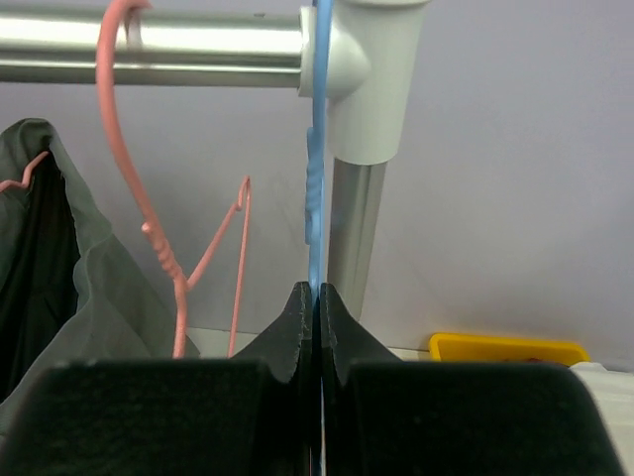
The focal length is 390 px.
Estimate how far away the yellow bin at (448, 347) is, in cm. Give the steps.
Real size: about 24.8 cm
Edge pixels: (430, 346), (585, 351)
Size in pixels = sqrt((585 - 430)^2 + (351 - 346)^2) = 155 px
Distance from the camera = focal length * real size / size in pixels = 390 * 24.8 / 155 = 62.4 cm
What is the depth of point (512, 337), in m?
0.61
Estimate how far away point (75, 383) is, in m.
0.03
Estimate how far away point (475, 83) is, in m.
0.34
